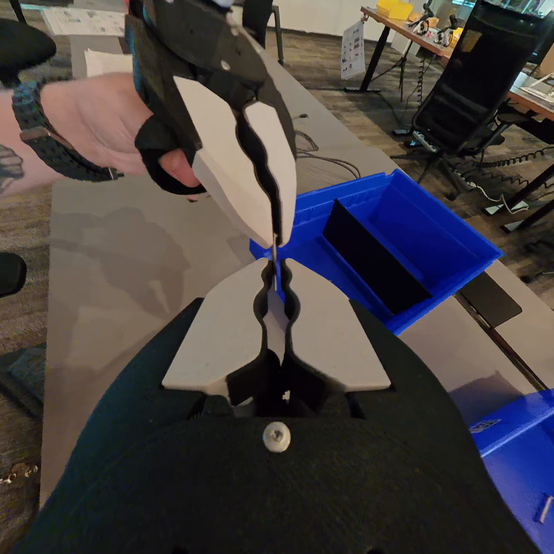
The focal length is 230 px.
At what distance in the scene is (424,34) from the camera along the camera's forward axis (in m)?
2.103

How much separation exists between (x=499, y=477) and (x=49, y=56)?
7.496 feet

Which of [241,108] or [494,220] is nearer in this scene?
[241,108]

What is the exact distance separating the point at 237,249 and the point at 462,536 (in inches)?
14.48

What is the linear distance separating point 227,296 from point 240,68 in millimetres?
137

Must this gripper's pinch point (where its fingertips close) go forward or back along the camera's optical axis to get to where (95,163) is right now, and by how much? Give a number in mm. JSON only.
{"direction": "forward", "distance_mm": 42}

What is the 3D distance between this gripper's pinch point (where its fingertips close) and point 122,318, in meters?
0.251

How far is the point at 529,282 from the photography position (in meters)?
1.533

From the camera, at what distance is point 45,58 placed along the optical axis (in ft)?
4.065

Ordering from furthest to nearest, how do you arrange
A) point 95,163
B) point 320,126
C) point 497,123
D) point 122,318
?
point 497,123, point 320,126, point 122,318, point 95,163

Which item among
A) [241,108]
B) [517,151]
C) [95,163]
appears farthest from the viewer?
[517,151]

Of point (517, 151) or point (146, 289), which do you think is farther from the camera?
point (517, 151)

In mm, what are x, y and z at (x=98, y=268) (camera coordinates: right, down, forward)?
(-248, -12, 323)

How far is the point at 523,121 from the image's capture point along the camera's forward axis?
1.471 meters

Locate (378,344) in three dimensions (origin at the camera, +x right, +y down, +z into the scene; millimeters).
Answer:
(33, 22, 77)

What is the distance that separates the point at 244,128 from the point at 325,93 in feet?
11.413

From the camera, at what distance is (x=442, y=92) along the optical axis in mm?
1610

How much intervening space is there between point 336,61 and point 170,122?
4.894 m

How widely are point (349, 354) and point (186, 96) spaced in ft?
0.445

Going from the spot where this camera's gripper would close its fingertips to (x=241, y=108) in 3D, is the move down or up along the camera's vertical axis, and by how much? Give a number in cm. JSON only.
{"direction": "up", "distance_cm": 9.6}

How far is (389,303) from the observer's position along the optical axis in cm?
35.4

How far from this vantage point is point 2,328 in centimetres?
89.7

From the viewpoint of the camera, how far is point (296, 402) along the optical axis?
26.6cm

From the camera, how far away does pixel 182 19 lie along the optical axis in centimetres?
12.3

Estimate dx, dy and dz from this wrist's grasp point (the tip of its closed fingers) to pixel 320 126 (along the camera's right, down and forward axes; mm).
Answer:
(136, -464, 586)

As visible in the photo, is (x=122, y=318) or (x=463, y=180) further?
(x=463, y=180)

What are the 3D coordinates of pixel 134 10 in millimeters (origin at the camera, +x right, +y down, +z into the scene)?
(-74, -138, 120)
